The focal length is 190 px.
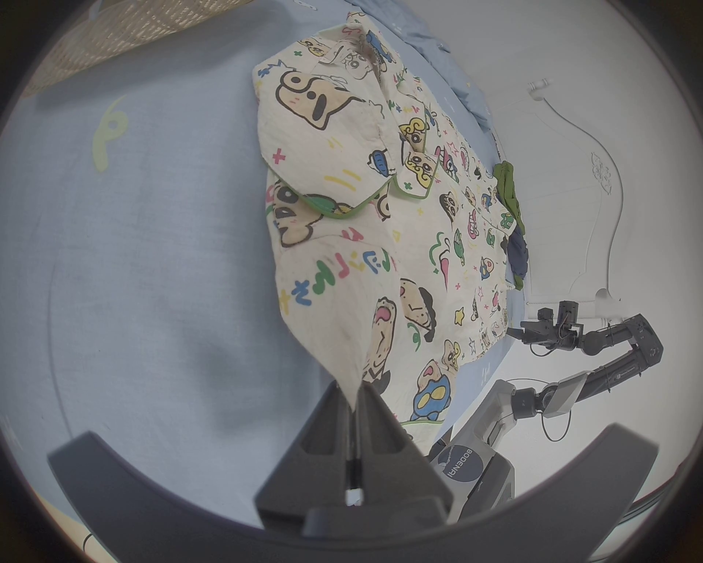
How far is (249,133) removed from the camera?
8.2cm

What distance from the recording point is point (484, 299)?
0.282 meters

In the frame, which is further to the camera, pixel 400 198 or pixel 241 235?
pixel 400 198

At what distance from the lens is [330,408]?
0.205 feet

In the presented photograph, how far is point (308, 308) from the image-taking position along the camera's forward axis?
7.3cm

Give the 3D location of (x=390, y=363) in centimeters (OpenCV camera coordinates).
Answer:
(2.3, 4.8, 10.5)

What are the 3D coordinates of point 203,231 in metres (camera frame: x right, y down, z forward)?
(-0.065, -0.022, 0.070)

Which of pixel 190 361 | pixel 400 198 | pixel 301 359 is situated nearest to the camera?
pixel 190 361

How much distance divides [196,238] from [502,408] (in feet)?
2.077

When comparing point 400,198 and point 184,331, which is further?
point 400,198

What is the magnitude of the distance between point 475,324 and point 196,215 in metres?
0.315

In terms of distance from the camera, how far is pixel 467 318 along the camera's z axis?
0.222 meters

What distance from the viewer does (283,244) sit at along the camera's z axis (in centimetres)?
8.0

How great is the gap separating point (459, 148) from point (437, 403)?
366mm

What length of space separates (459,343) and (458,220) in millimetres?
158

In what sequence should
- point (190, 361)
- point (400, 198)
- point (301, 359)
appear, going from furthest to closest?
point (400, 198) → point (301, 359) → point (190, 361)

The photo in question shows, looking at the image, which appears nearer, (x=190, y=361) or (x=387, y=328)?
(x=190, y=361)

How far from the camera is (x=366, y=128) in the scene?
9.5cm

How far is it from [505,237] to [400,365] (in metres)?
0.400

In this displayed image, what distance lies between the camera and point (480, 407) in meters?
0.334

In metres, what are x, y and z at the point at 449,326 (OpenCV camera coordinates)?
(0.104, 0.048, 0.184)

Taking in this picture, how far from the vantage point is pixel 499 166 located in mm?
513

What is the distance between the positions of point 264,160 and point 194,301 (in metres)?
0.079
